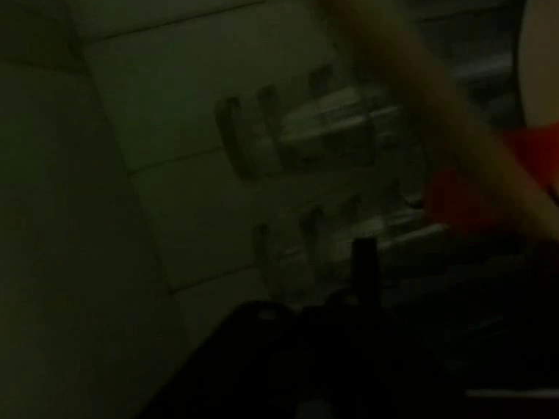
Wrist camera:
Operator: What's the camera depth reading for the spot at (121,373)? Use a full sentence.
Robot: Along the camera's viewing axis, the spot at (121,373) is 25.4 centimeters out.
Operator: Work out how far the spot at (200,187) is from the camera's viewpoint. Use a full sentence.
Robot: Measured from the camera, the spot at (200,187) is 35.9 centimeters away.
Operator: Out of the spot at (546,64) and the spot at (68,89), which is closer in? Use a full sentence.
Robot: Checking the spot at (546,64) against the spot at (68,89), the one with less depth is the spot at (546,64).
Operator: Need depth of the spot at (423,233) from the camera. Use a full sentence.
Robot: The camera is separated from the spot at (423,233) by 31.8 centimeters.
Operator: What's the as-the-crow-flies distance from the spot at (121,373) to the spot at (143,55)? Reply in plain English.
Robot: Straight-line distance, the spot at (121,373) to the spot at (143,55): 19.3 centimeters.
